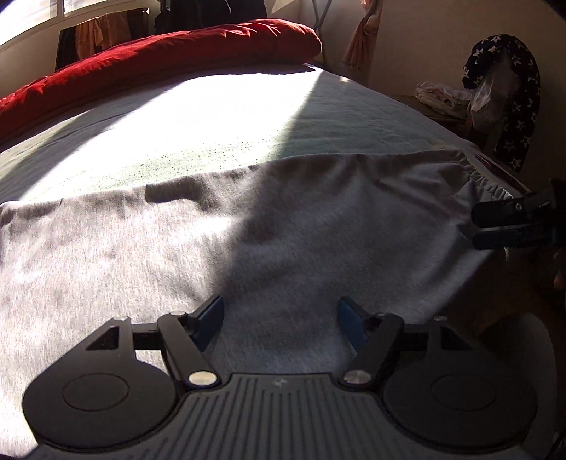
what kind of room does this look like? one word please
bedroom
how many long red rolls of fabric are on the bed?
just one
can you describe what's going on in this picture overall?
a grey piece of fabric is spread out over a bed with a pale cover, and a rolled-up red cloth lies along the far side. black gripper parts show at the bottom and another dark gripper-like thing pokes in from the right. sunlight falls across part of the bed, and some clothes or cloths are hanging in the background.
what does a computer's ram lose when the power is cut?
whatever data it was holding
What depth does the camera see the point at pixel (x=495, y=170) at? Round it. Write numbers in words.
Fifteen inches
